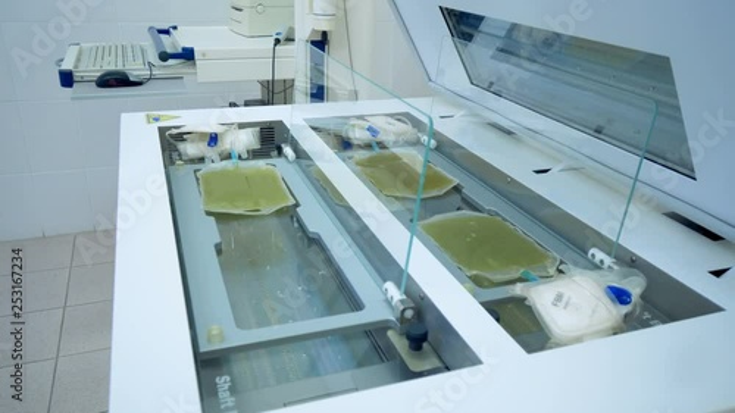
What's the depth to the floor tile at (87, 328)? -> 8.9 feet
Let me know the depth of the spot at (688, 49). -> 4.7 feet
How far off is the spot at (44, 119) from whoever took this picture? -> 10.1 feet
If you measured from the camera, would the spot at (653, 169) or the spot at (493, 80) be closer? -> the spot at (653, 169)
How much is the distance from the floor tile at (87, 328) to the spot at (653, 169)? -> 6.5 feet
